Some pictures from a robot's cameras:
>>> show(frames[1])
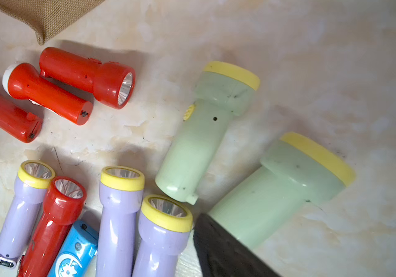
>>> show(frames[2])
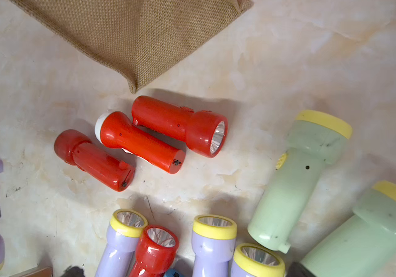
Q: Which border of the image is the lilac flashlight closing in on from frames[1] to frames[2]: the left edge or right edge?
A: right edge
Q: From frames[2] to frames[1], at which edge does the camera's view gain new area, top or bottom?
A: bottom
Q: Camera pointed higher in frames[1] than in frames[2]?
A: no
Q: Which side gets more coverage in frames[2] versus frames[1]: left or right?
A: left
